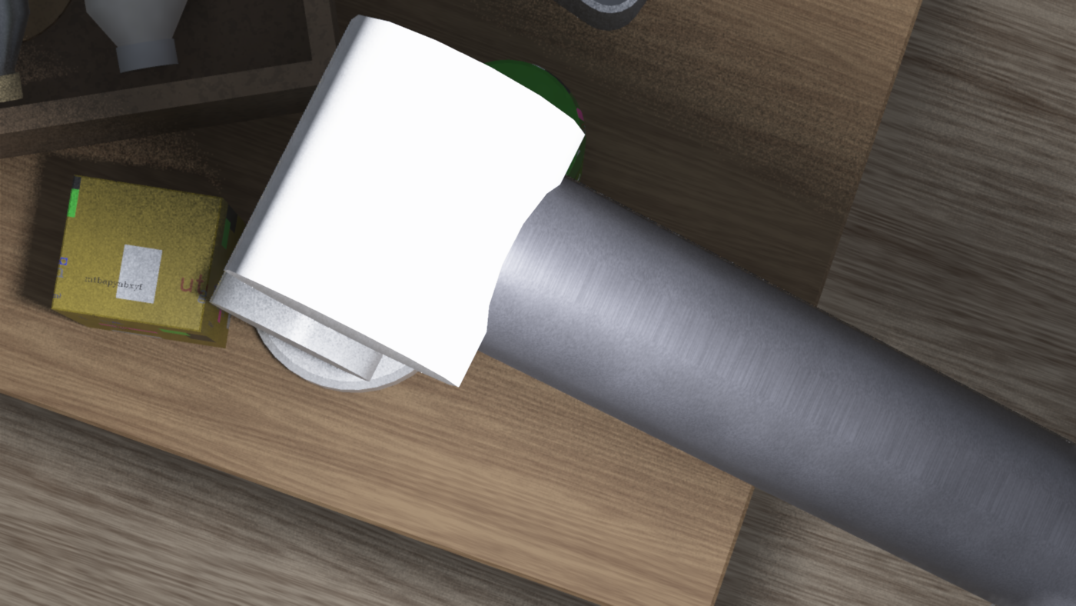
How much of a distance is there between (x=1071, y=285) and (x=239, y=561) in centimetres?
66.3

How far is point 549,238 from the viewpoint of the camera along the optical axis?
0.874 m

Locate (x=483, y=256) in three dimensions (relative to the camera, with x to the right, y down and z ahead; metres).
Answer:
(-0.017, -0.014, 0.861)

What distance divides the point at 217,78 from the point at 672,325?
22.16 inches

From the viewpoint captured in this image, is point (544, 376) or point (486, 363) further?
point (486, 363)

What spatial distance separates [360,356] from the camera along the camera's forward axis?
126.9 cm

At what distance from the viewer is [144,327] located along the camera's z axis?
139.3 centimetres

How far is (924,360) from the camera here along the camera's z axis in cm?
211.9

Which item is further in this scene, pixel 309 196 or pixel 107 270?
pixel 107 270

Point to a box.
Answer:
(145, 261)

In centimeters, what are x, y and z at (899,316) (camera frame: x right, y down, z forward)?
(27.4, 1.0, 212.2)

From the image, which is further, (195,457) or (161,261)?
(195,457)

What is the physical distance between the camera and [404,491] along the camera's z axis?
1.460m

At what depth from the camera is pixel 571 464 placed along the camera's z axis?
1.461m

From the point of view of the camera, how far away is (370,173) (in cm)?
84.8

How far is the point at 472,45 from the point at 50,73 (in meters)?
0.223

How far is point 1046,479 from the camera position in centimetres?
95.2

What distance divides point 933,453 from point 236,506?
123.3cm
